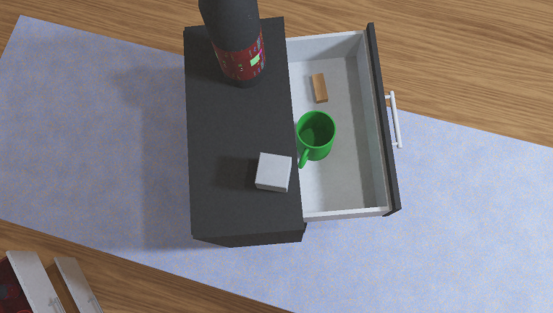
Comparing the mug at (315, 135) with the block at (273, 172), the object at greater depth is the mug.
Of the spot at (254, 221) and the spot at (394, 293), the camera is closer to the spot at (254, 221).
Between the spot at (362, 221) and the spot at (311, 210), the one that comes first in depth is the spot at (311, 210).
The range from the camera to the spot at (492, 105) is 196.3 centimeters.
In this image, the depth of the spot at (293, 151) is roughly 83.8 centimeters.
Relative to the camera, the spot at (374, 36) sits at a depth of 90.7 centimeters.
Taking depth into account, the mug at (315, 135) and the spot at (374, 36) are 24.3 centimeters apart.
